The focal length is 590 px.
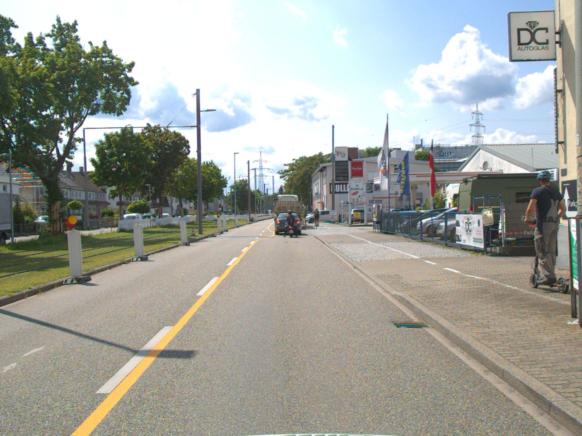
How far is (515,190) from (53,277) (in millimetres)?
16267

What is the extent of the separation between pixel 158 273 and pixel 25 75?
24646 millimetres

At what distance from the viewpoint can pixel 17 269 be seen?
18442 mm

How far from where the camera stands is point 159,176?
7176cm

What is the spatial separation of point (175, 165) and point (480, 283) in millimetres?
64624

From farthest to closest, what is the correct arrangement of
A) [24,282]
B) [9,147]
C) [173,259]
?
[9,147] > [173,259] > [24,282]

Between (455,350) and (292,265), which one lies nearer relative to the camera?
(455,350)

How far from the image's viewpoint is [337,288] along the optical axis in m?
12.2

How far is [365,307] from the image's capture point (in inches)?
386

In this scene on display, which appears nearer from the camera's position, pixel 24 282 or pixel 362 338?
pixel 362 338

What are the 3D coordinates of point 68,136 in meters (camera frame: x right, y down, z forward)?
(-14.35, -5.03, 38.43)

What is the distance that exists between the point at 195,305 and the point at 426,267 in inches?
307

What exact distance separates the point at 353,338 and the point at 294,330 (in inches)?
32.8

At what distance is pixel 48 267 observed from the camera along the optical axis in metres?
18.5

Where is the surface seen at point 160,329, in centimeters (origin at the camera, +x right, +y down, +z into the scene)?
(-173, 140, 791)

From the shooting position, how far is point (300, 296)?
10920mm

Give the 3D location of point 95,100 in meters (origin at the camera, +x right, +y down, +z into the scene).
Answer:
(-12.87, -7.39, 39.32)

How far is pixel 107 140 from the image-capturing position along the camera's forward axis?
57.7 metres

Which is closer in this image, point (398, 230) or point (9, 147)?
point (398, 230)

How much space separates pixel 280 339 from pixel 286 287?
4889mm

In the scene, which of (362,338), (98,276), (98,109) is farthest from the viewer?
(98,109)

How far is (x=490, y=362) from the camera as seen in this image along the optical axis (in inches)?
240

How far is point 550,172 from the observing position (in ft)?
32.8
